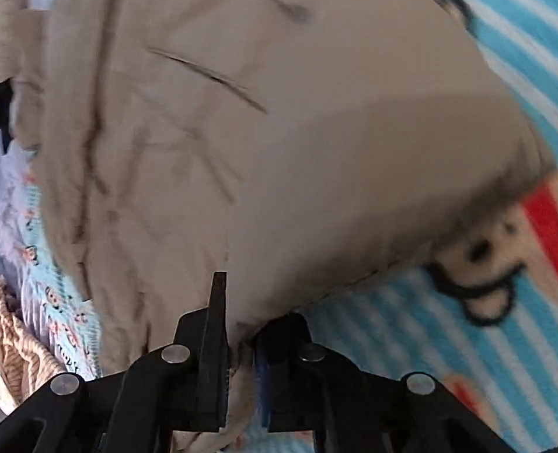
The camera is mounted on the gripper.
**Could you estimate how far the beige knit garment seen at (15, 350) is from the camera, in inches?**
36.4 in.

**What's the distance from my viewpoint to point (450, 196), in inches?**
3.8 in.

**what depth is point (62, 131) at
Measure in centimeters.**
33.8 cm.

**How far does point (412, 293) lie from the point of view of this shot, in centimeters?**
14.6 cm.

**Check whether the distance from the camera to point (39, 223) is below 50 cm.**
No.

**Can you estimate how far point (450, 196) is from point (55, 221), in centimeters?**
53.7 cm.

